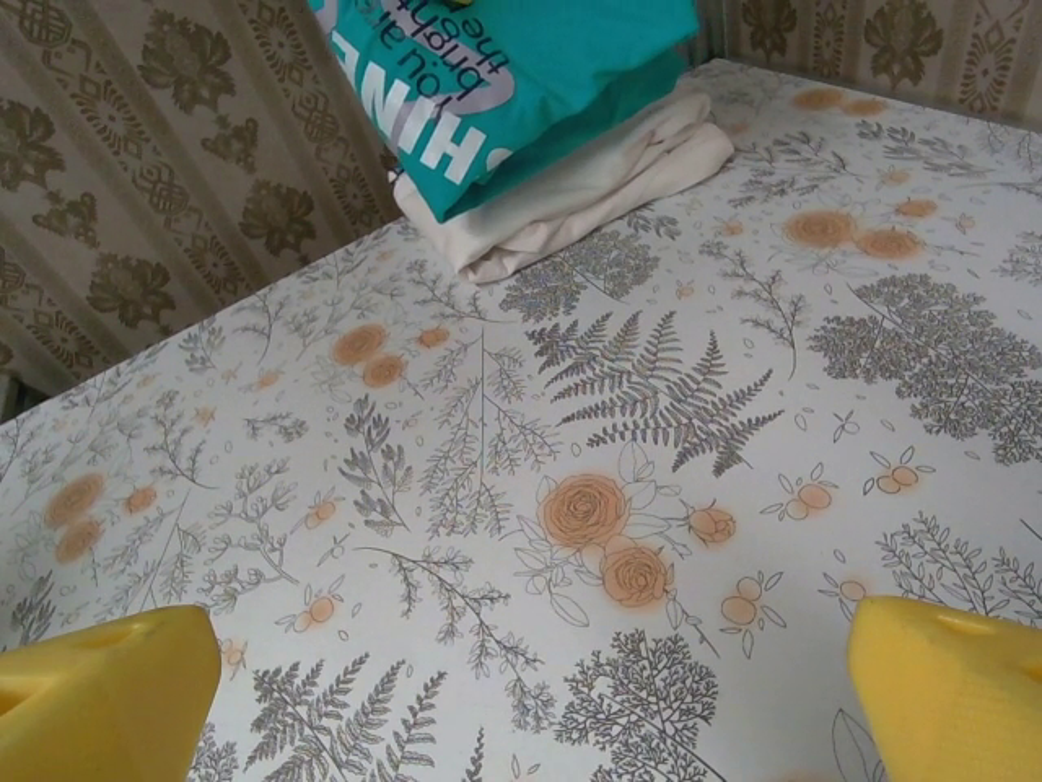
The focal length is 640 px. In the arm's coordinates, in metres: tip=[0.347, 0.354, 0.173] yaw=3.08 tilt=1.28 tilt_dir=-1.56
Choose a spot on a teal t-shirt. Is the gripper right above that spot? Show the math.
Teal t-shirt: at (485, 90)
Going straight down, the gripper lands: below the picture
Gap right in the picture ≈ -0.025 m
Gap up in the picture ≈ 0.329 m
Picture right, in the arm's axes = (cos(yaw), sin(yaw)) = (cos(3.08), sin(3.08)) = (-0.998, 0.062)
Picture up, in the arm's axes = (-sin(yaw), cos(yaw)) = (-0.062, -0.998)
Move = gap right × picture right + gap up × picture up = -0.025 × (-0.998, 0.062) + 0.329 × (-0.062, -0.998) = (0.005, -0.330) m
Goal = tip + move = (0.347, 0.354) + (0.005, -0.330) = (0.352, 0.024) m
Distance to move = √(0.005² + (-0.330)²) = 0.330 m
Lined up (within 0.02 m)? 0.330 ≥ 0.02, so no
